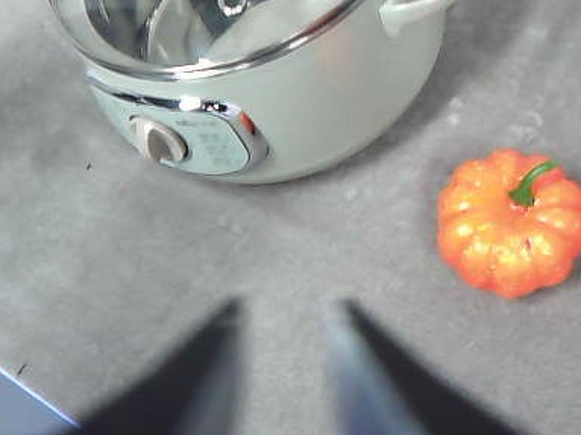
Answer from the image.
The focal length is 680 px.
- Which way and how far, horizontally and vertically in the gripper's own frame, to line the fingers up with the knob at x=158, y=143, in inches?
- Aligning the claw with the knob at x=158, y=143 in the gripper's own frame takes 3.1 in to the left and 2.2 in down.
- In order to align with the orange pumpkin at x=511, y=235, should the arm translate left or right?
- Should be right.
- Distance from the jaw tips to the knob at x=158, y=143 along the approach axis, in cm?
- 27.5 cm.
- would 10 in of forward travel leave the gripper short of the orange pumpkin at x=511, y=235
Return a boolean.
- false
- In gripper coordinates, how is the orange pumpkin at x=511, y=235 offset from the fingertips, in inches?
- It's 4.6 in to the right, 3.4 in down and 8.3 in forward in the gripper's frame.
